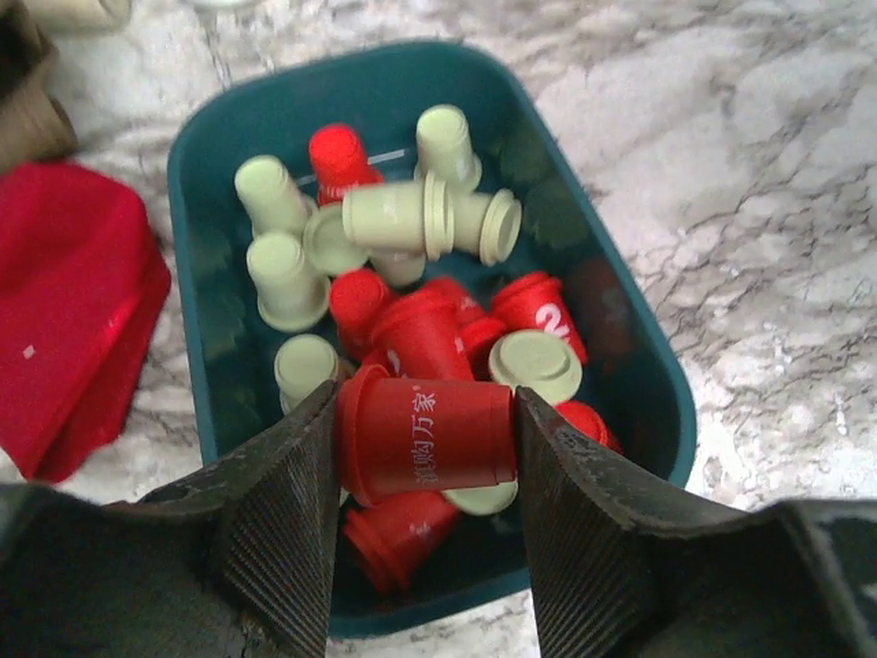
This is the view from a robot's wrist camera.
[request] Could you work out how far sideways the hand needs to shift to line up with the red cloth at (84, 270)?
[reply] 17 centimetres left
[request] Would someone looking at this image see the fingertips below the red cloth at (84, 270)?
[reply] yes
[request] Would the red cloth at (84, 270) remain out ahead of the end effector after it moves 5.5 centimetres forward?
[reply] yes
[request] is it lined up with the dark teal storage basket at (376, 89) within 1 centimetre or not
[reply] no
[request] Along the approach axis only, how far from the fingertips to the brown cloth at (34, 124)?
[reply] ~17 centimetres
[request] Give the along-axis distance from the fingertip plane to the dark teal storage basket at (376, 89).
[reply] ~19 centimetres
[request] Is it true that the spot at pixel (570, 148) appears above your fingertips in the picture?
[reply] yes
